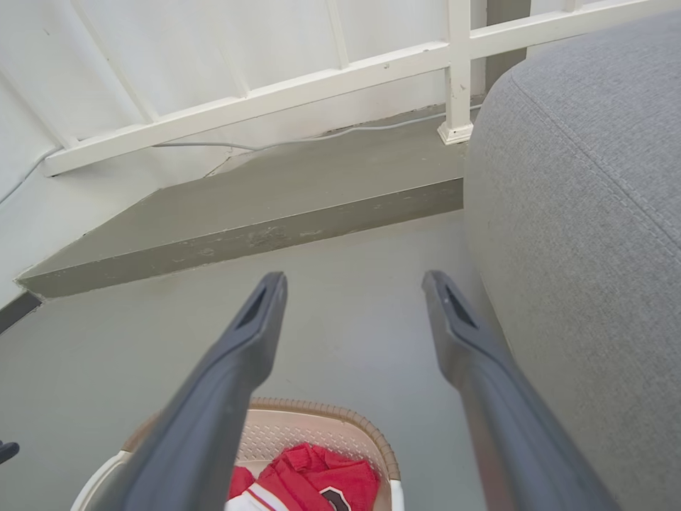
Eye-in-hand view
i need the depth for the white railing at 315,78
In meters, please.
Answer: The depth is 0.614 m.
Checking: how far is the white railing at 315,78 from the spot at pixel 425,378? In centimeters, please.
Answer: About 52.7 cm.
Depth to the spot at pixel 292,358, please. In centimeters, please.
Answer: Maybe 52.7 cm.
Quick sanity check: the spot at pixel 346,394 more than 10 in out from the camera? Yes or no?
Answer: yes
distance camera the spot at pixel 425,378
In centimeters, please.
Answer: Approximately 45.3 cm.
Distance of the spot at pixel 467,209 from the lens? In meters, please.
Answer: 0.420 m, roughly.
